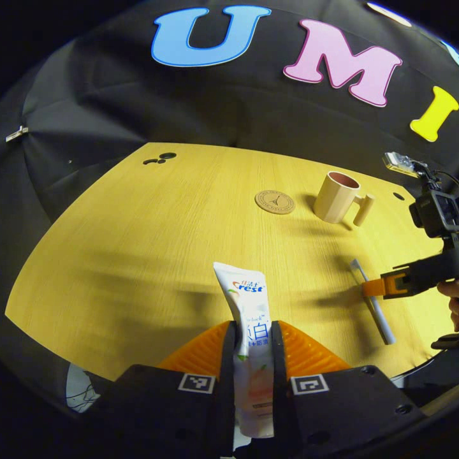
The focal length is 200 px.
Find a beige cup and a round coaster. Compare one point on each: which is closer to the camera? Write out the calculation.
Beige cup: pixel (337, 195), depth ≈ 38.1 cm
Round coaster: pixel (275, 201), depth ≈ 44.8 cm
Comparison: 38.1 < 44.8
Answer: beige cup
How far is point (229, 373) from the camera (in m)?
0.069
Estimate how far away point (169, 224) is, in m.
0.346
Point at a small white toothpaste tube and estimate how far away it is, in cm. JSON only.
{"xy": [244, 287], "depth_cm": 13.2}
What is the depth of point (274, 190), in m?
0.486
